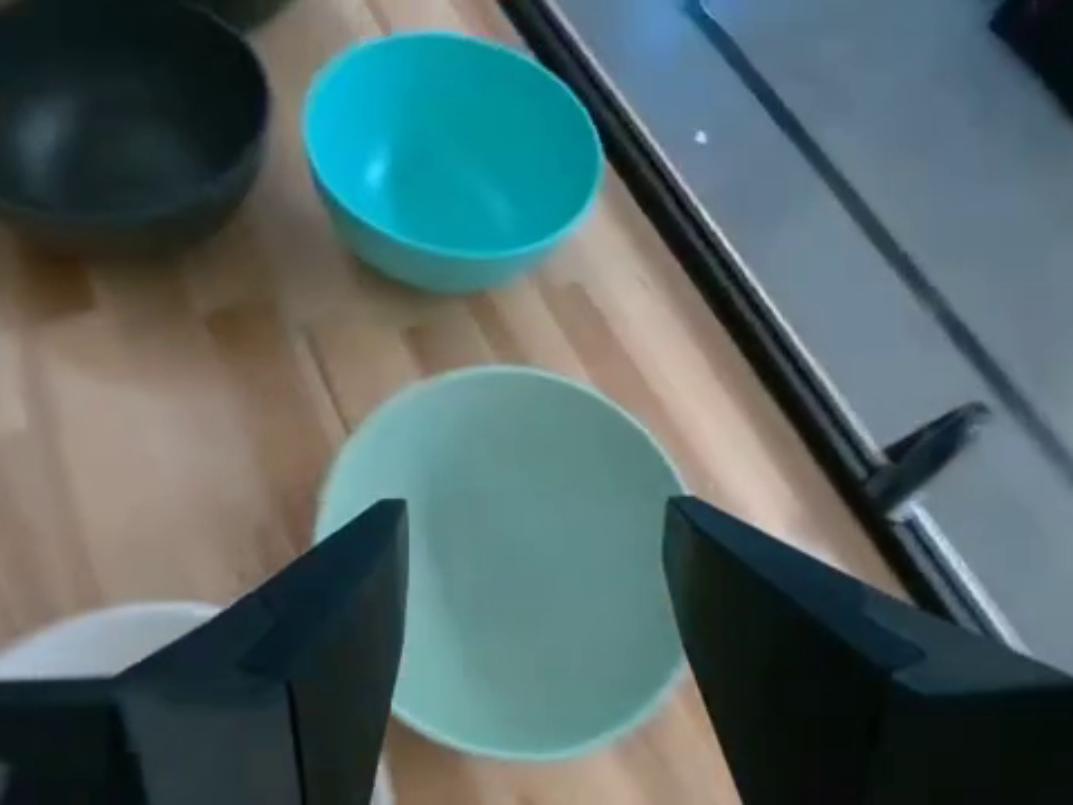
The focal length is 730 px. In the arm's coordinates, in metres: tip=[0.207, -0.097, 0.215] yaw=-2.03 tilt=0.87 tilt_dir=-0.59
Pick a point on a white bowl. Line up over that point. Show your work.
White bowl: at (97, 640)
Where the gripper would land: (425, 687)
Offset right in the image ≈ -0.111 m
Offset up in the image ≈ 0.010 m
Image right, in the arm's axes = (cos(yaw), sin(yaw)) = (cos(-2.03), sin(-2.03)) = (-0.443, -0.896)
Image up, in the arm's axes = (-sin(yaw), cos(yaw)) = (0.896, -0.443)
Move = offset right × image right + offset up × image up = -0.111 × (-0.443, -0.896) + 0.010 × (0.896, -0.443) = (0.058, 0.095) m
Goal = tip + move = (0.207, -0.097) + (0.058, 0.095) = (0.265, -0.002) m
Length of the move = √(0.058² + 0.095²) = 0.111 m
Already lined up (within 0.02 m)? 0.111 ≥ 0.02, so no
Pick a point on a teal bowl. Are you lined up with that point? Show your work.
Teal bowl: at (535, 479)
Where the gripper would land: (425, 687)
Offset right in the image ≈ 0.050 m
Offset up in the image ≈ 0.096 m
Image right, in the arm's axes = (cos(yaw), sin(yaw)) = (cos(-2.03), sin(-2.03)) = (-0.443, -0.896)
Image up, in the arm's axes = (-sin(yaw), cos(yaw)) = (0.896, -0.443)
Move = offset right × image right + offset up × image up = 0.050 × (-0.443, -0.896) + 0.096 × (0.896, -0.443) = (0.064, -0.087) m
Goal = tip + move = (0.207, -0.097) + (0.064, -0.087) = (0.271, -0.184) m
Length of the move = √(0.064² + (-0.087)²) = 0.108 m
Lined up (within 0.02 m)? 0.108 ≥ 0.02, so no
